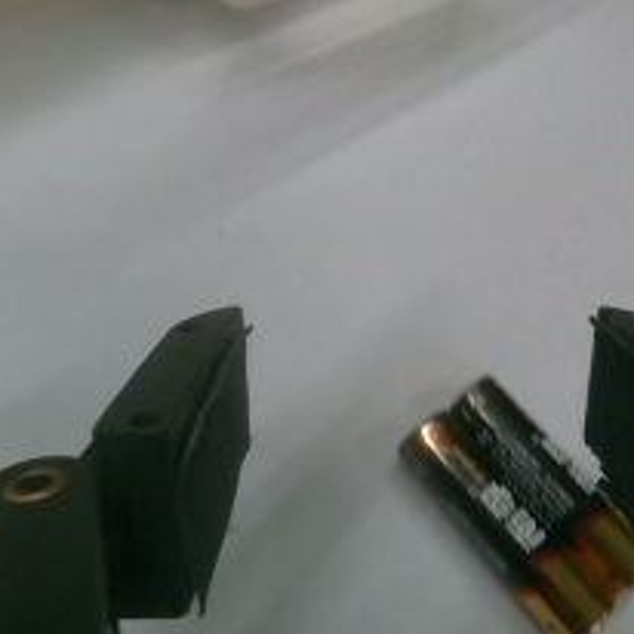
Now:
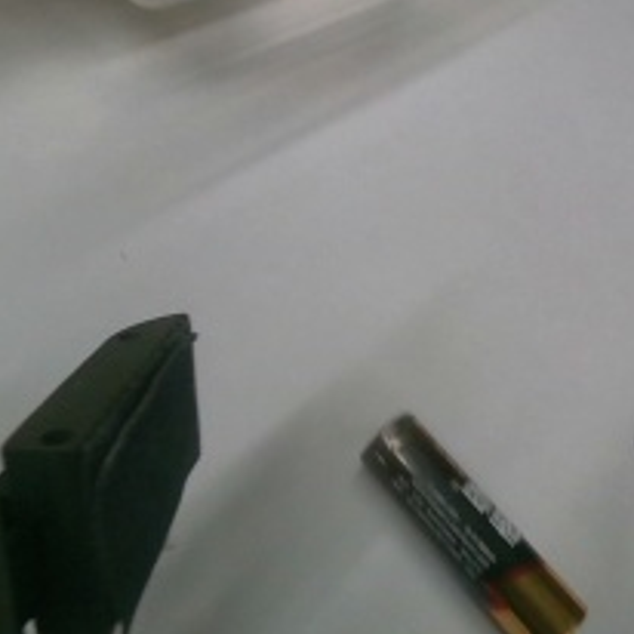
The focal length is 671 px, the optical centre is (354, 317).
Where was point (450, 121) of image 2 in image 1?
[512, 113]
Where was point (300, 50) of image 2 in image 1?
[370, 47]
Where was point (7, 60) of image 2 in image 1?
[107, 57]
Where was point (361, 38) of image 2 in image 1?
[427, 35]
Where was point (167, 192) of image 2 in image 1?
[253, 177]
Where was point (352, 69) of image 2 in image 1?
[419, 64]
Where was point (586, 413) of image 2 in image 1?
hidden
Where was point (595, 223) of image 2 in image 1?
out of view
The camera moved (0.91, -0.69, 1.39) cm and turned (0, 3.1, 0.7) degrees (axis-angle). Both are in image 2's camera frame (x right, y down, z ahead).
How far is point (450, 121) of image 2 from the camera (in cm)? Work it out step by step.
In image 1: (512, 113)
Lens distortion: small
Corrected for the turn = (512, 113) rotated by (0, -3.1, -0.7) degrees = (472, 114)
Shift in x = 472 − 450 = 22 px
Pixels from centre = 472 − 354 = 118 px
Depth = (focal length × move right − pixels from centre × move ahead) ÷ shift = (671 × 0.91 − 118 × 1.39) ÷ 22 = (610.61 − 164.02) ÷ 22 = 446.59 ÷ 22 = 20.3 cm
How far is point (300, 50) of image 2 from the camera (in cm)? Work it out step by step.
In image 1: (370, 47)
Lens distortion: small
Corrected for the turn = (370, 47) rotated by (0, -3.1, -0.7) degrees = (330, 47)
Shift in x = 330 − 300 = 30 px
Pixels from centre = 330 − 354 = -24 px
Depth = (focal length × move right − pixels from centre × move ahead) ÷ shift = (671 × 0.91 − (-24) × 1.39) ÷ 30 = (610.61 − (-33.36)) ÷ 30 = 643.97 ÷ 30 = 21.5 cm
